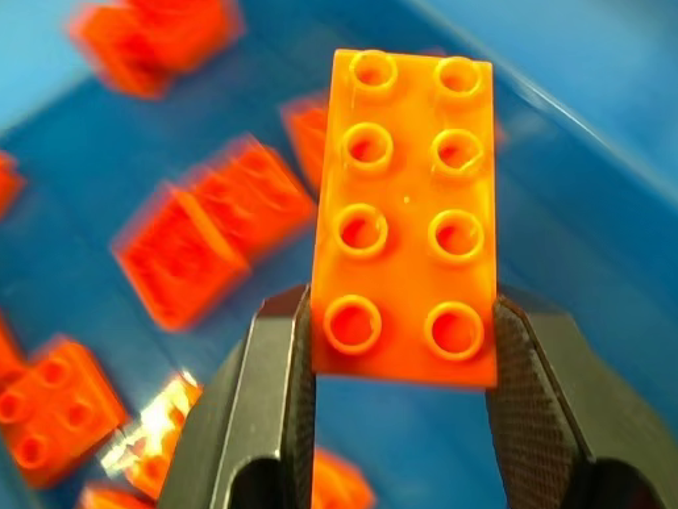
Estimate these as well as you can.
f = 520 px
The camera sees the long orange eight-stud brick near x=406, y=208 at a depth of ninety millimetres.
The z-distance from the camera to the spot at x=278, y=228 is one hundred sixty-two millimetres.
Going straight from the spot at x=449, y=94 to the spot at x=536, y=305 covers forty-one millimetres.
In terms of distance to the camera, between the spot at x=219, y=420 and the spot at x=241, y=178 the larger belongs to the spot at x=241, y=178.
The spot at x=219, y=422 is at a depth of sixty-two millimetres.
For the spot at x=412, y=507 versus the spot at x=449, y=94, closer to the camera is the spot at x=449, y=94.
Seen from the camera, the spot at x=536, y=305 lies at a depth of seventy-eight millimetres.
